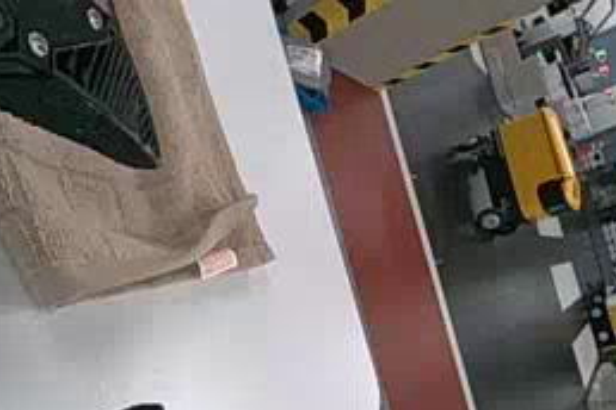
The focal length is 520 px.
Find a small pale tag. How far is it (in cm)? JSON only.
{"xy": [218, 263], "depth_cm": 30.9}
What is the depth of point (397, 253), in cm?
258.5
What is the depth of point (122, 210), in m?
0.281
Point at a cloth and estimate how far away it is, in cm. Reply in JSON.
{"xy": [108, 227], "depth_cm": 26.7}
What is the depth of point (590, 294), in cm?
886.3
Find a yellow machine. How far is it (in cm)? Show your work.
Pixel: (524, 179)
Edge pixels: (502, 126), (535, 221)
Size in pixels = √((535 − 502)² + (221 − 126)²) = 101 px
Physical size ≈ 74.2 cm
Depth = focal length × physical size ÷ size in pixels = 520 × 74.2 ÷ 101 = 382.0 cm
